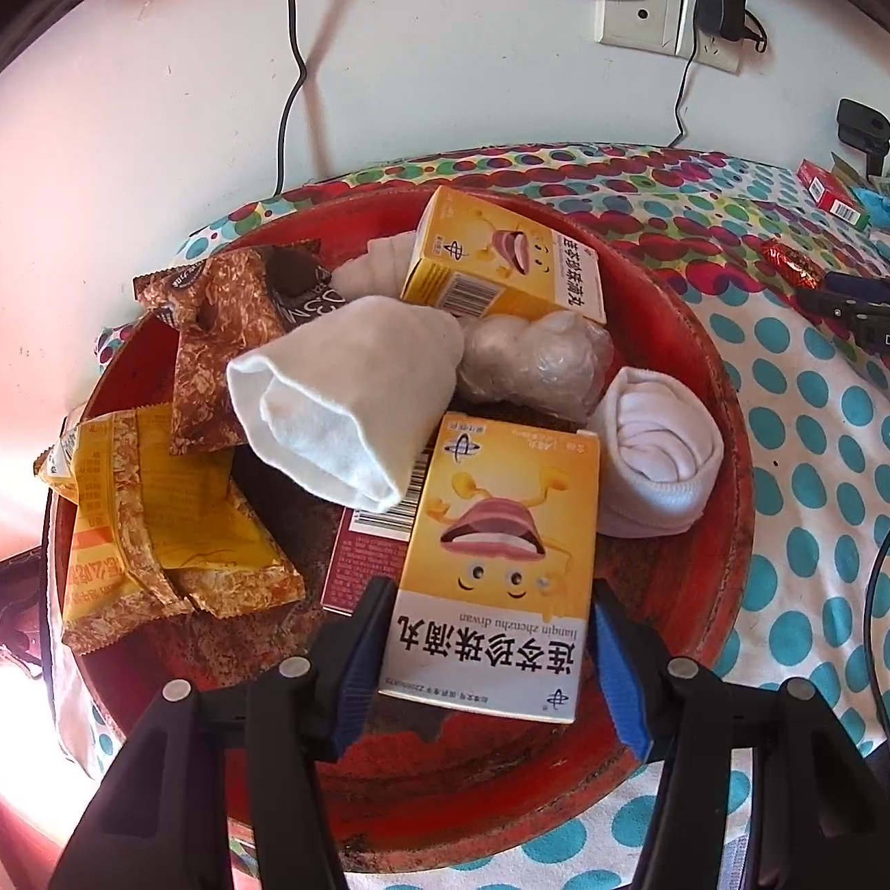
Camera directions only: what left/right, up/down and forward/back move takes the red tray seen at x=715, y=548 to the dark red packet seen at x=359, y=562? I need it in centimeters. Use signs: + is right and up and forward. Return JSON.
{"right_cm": -12.0, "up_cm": -0.3, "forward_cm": 0.1}

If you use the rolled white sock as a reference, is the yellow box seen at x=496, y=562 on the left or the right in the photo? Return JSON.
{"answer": "left"}

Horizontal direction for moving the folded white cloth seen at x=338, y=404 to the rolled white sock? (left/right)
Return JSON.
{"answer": "right"}

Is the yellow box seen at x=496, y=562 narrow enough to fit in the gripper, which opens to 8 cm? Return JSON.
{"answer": true}

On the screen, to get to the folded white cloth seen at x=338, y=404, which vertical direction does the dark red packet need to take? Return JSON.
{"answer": "up"}

